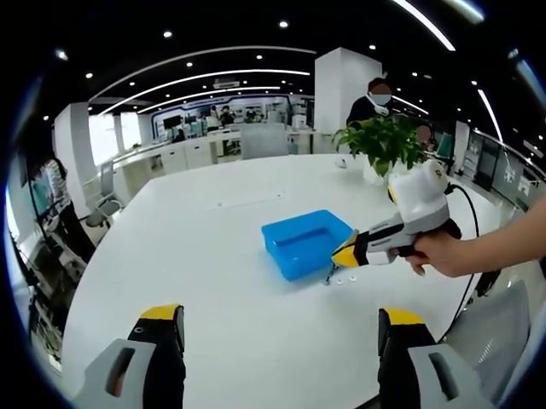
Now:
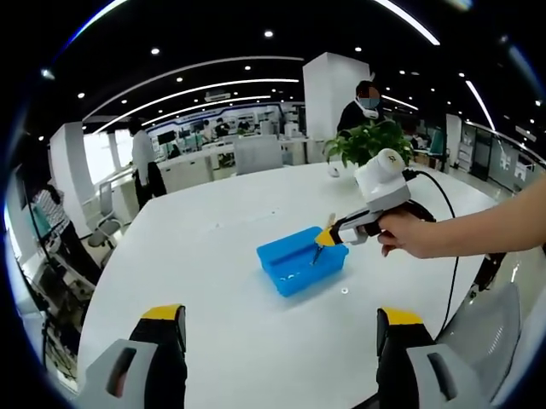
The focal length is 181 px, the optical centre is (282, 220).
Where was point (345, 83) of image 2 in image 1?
[356, 79]
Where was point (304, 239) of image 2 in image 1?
[312, 222]
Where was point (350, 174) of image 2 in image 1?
[359, 166]
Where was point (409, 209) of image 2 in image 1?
moved
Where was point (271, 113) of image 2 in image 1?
[279, 104]
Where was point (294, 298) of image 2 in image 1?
[299, 282]
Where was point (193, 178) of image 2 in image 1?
[197, 162]
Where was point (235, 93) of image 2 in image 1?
[245, 82]
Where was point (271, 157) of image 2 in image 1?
[278, 144]
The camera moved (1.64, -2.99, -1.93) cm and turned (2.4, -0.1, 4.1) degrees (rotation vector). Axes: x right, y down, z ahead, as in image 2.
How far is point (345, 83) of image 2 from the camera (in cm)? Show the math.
In image 1: (356, 79)
Lens distortion: too large to triangulate
Estimated depth ~ 220.5 cm
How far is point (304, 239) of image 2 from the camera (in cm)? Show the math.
In image 1: (312, 222)
Lens distortion: small
Without the rotation = (312, 222) rotated by (-2.4, 0.1, -4.1) degrees = (313, 227)
Disparity in y = 227 - 239 = -12 px
Pixels from centre = 227 - 220 = 7 px
Depth = (focal length * move down - pixels from centre * move ahead) / disparity = (181 * (-2.99) - 7 * (-1.93)) / (-12) = (-541.19 - (-13.51)) / (-12) = -527.68 / (-12) = 44.0 cm
